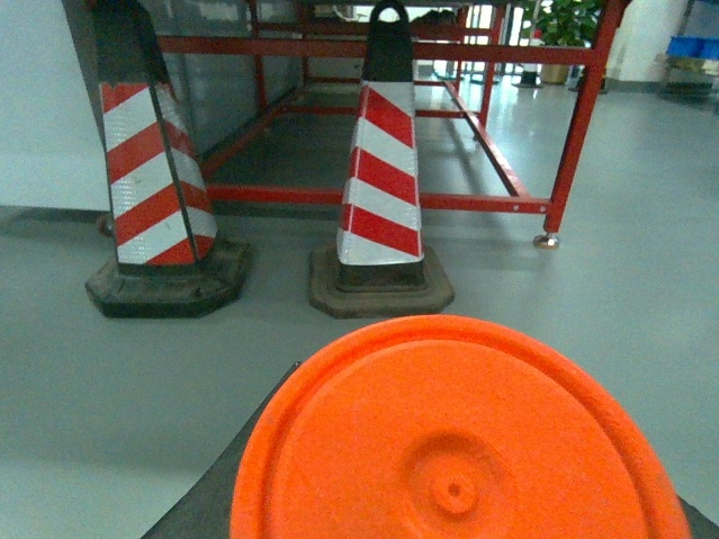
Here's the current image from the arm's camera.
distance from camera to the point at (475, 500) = 80 millimeters.
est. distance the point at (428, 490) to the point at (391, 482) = 7 millimeters.
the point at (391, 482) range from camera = 82 millimeters.
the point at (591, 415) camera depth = 74 millimeters.
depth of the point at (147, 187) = 1008 millimeters.
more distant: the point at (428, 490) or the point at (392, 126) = The point at (392, 126).
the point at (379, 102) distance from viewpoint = 969 millimeters.
